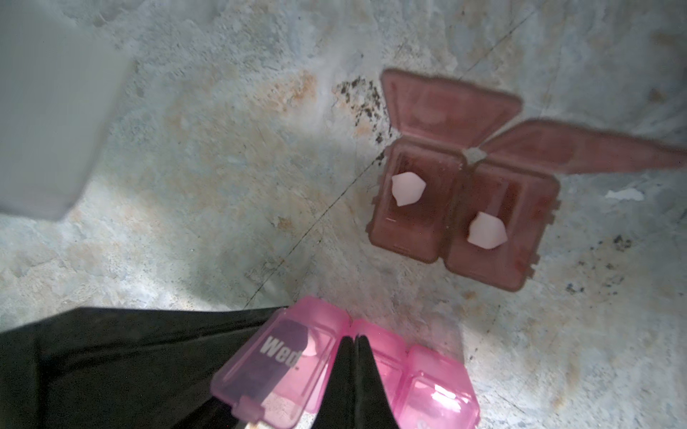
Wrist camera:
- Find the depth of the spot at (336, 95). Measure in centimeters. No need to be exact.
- approx. 10 centimeters
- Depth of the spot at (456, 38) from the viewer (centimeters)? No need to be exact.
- approx. 9 centimeters
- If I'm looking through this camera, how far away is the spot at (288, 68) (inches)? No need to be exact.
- approx. 4 inches
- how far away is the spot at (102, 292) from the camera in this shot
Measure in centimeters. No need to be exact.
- approx. 15 centimeters
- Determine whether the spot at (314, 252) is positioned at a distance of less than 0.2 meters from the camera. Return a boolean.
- true
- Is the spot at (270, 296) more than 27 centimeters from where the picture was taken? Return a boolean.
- false
